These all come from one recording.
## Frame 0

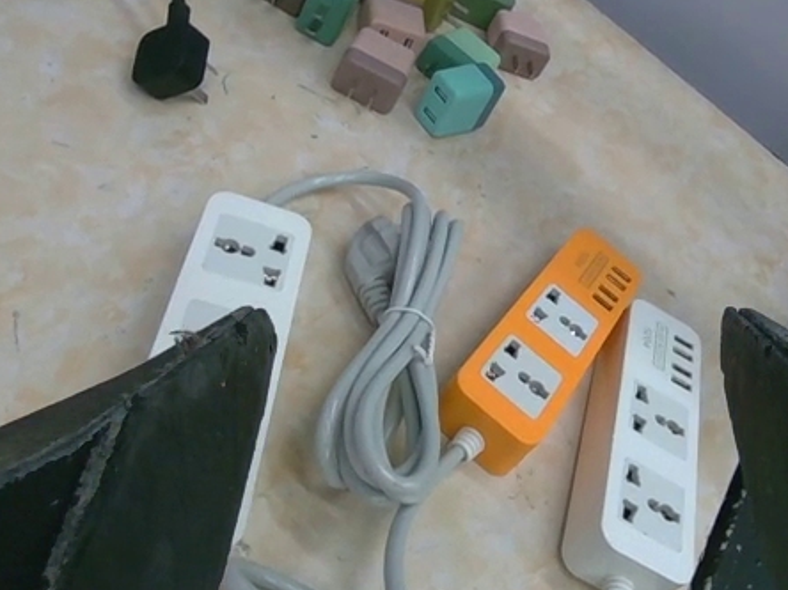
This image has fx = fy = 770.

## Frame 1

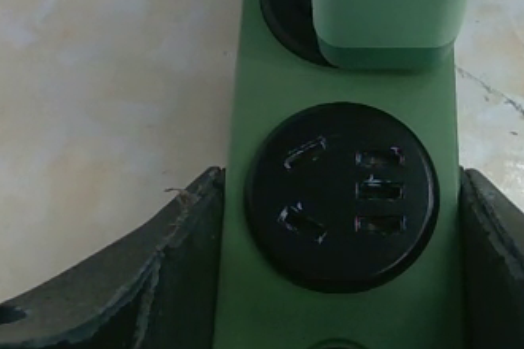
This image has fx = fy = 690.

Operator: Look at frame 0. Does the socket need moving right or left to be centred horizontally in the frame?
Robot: left
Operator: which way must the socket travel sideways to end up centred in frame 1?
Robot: left
